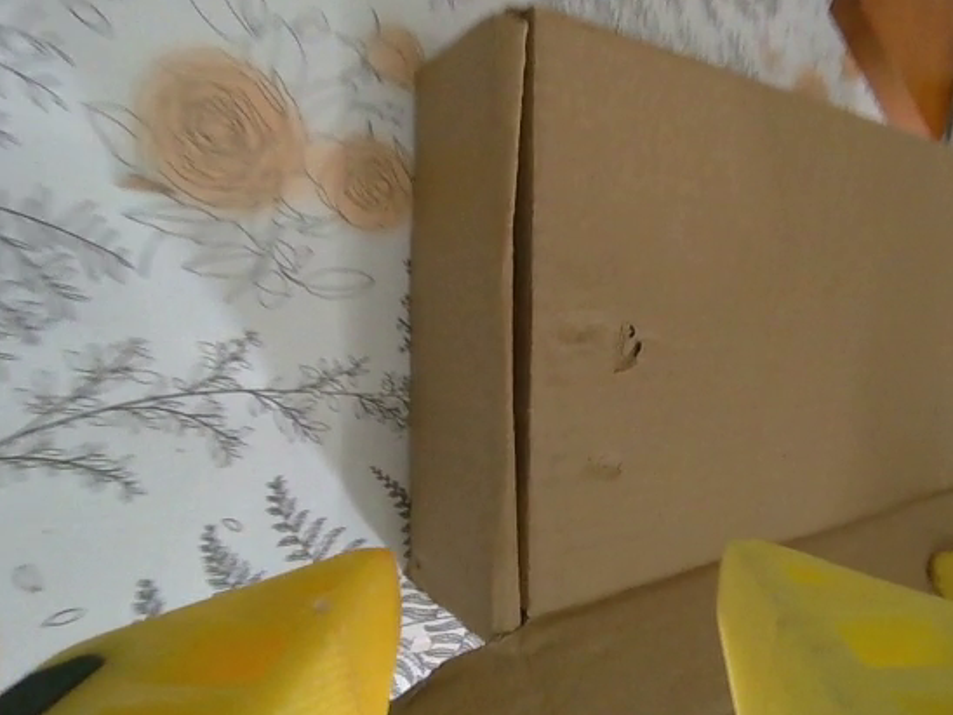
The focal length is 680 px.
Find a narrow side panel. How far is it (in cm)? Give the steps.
Position in the image: (465, 312)
Endpoints: (463, 621), (470, 33)
Size in the image = √((470 − 463)² + (621 − 33)²) = 588 px
Actual size ≈ 15.4 cm
Distance = focal length × actual size ÷ size in the image = 680 × 15.4 ÷ 588 = 17.8 cm
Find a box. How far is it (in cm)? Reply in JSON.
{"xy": [734, 260], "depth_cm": 21.3}
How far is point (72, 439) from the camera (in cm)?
15.3
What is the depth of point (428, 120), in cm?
19.7
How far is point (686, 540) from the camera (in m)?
0.202
